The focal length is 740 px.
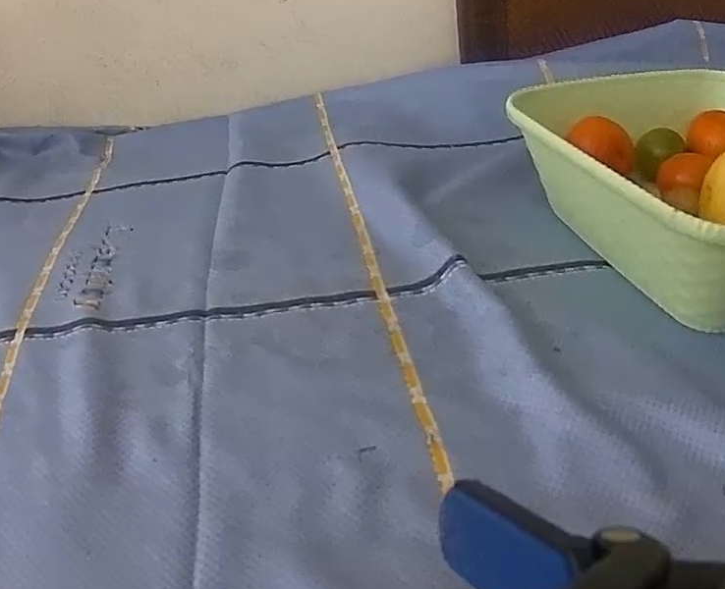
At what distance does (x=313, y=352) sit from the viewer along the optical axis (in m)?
0.28

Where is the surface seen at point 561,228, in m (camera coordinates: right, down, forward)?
(0.099, -0.033, 0.352)

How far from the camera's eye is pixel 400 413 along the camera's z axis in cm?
24.9

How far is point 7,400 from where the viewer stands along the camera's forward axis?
10.39 inches

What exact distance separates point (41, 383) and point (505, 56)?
412 mm

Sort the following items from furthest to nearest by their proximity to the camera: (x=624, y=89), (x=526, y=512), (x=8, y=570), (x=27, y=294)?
(x=624, y=89) > (x=27, y=294) > (x=8, y=570) > (x=526, y=512)

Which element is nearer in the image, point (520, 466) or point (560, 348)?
point (520, 466)

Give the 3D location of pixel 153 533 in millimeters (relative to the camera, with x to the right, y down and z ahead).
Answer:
(-62, 73, 209)

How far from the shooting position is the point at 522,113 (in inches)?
14.17

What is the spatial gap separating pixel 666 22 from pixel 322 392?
45.2cm

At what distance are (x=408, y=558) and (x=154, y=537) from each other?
0.08m

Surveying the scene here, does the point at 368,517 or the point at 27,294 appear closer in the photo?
the point at 368,517

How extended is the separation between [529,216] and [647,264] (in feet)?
0.30

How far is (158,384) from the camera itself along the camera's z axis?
0.27 meters

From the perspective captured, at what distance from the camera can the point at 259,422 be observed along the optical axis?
249 millimetres

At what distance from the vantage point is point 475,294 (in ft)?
0.96

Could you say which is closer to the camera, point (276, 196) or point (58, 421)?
point (58, 421)

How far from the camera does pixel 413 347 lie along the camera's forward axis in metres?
0.28

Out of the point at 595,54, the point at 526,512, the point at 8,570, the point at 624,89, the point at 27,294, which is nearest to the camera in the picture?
the point at 526,512

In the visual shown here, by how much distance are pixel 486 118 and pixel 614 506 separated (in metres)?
0.33

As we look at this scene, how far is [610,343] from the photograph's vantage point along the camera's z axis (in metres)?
0.27

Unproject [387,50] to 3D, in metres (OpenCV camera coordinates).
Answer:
(0.023, -0.183, 0.533)

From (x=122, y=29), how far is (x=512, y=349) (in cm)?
38.8
